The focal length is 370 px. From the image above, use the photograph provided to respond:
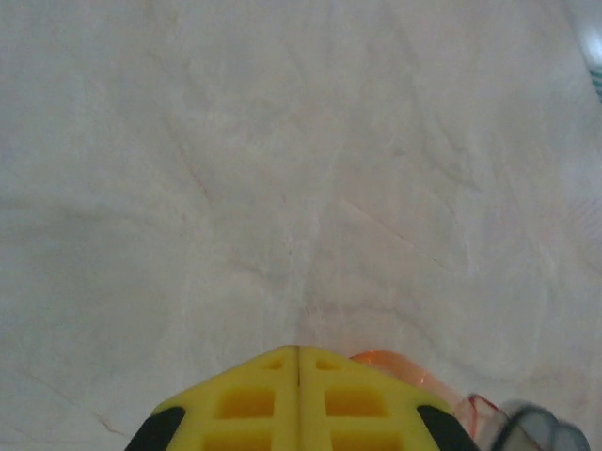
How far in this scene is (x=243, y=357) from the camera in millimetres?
174

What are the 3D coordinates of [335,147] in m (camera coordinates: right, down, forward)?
(0.022, -0.045, 0.206)

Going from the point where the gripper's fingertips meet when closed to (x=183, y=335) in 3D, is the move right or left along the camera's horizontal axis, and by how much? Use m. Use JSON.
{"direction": "left", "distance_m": 0.049}

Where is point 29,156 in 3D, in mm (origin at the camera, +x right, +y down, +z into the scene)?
(-97, -26, 133)

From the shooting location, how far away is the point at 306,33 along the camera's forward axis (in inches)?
7.83

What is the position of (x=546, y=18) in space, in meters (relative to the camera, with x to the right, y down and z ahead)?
(0.232, -0.193, 0.338)

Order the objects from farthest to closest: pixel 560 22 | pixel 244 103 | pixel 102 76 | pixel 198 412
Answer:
1. pixel 560 22
2. pixel 244 103
3. pixel 102 76
4. pixel 198 412

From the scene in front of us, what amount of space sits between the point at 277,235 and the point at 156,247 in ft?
0.192

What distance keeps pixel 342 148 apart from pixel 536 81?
0.778 feet

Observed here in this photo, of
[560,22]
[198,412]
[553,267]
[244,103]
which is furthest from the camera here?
[560,22]

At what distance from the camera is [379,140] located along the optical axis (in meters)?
0.224

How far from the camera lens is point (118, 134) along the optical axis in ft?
0.489

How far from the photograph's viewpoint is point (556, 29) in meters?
0.348

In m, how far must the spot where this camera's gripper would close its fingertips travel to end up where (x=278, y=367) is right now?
0.015

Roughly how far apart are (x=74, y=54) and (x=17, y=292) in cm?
9.2

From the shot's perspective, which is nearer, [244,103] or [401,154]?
[244,103]

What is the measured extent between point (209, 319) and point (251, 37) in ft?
0.453

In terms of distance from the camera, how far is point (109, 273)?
0.478 ft

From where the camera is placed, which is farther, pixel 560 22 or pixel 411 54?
pixel 560 22

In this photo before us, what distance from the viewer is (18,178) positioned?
13.2 centimetres

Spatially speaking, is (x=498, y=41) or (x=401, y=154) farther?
(x=498, y=41)

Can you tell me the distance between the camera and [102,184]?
5.74 inches

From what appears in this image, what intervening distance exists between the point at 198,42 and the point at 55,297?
0.124 metres

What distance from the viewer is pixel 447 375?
0.249 metres

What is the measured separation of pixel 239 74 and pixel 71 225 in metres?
0.101

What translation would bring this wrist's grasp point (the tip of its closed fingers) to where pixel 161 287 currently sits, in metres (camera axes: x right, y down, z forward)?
(-0.058, -0.010, 0.063)

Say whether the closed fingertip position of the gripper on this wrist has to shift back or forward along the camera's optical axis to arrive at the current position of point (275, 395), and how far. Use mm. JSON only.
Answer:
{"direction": "back", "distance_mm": 25}
